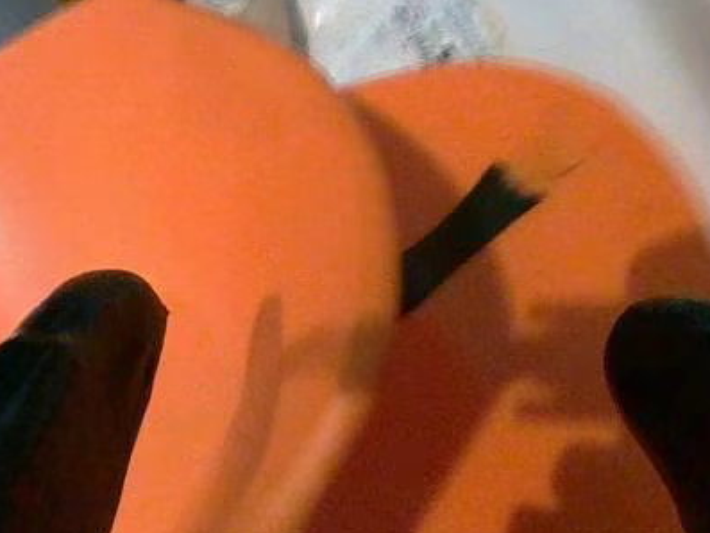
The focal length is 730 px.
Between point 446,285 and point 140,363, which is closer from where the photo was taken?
point 140,363

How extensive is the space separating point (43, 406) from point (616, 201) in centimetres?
10.7

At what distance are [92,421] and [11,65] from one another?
0.134m

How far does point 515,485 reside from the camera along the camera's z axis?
115mm

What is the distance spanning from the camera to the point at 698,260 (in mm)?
124

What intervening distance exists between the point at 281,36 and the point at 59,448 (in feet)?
0.731

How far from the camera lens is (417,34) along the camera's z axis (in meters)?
0.235

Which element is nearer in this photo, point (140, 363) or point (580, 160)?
point (140, 363)

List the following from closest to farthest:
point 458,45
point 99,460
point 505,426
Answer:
point 99,460 < point 505,426 < point 458,45

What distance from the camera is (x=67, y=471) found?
7.0cm

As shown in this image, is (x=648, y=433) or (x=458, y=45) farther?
(x=458, y=45)

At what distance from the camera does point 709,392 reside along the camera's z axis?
7.9 centimetres

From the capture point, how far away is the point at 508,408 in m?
0.122

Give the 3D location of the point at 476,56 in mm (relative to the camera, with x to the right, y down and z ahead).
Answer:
(36, -63, 217)

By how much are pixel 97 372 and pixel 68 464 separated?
1.1cm

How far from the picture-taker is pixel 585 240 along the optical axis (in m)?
0.133

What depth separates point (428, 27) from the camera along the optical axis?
0.235 meters

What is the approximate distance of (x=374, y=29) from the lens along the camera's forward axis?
247 millimetres

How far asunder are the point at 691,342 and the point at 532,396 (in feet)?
0.135

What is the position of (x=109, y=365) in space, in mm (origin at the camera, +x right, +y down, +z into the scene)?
(-28, 11, 82)

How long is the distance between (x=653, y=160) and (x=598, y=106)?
20 millimetres

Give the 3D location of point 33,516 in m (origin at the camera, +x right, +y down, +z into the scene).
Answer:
(-0.028, 0.022, 0.063)

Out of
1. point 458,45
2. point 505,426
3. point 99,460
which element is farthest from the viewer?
point 458,45
